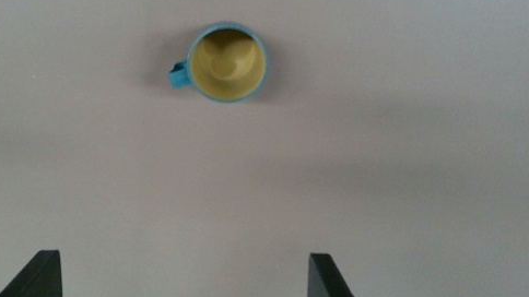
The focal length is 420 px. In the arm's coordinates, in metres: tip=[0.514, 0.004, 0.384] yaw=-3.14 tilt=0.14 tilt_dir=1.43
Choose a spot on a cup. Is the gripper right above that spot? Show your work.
Cup: pixel (225, 66)
Spot straight below the gripper: (209, 91)
Offset right in the image ~ 0.019 m
Offset up in the image ~ 0.019 m
Image right, in the arm's axes = (cos(yaw), sin(yaw)) = (cos(-3.14), sin(-3.14)) = (-1.000, -0.002)
Image up, in the arm's axes = (-sin(yaw), cos(yaw)) = (0.002, -1.000)
Move = offset right * image right + offset up * image up = 0.019 * (-1.000, -0.002) + 0.019 * (0.002, -1.000) = (-0.019, -0.019) m
Goal = tip + move = (0.514, 0.004) + (-0.019, -0.019) = (0.495, -0.015) m
Length of the move = sqrt((-0.019)**2 + (-0.019)**2) = 0.027 m
Lined up (within 0.02 m)? 0.027 >= 0.02, so no
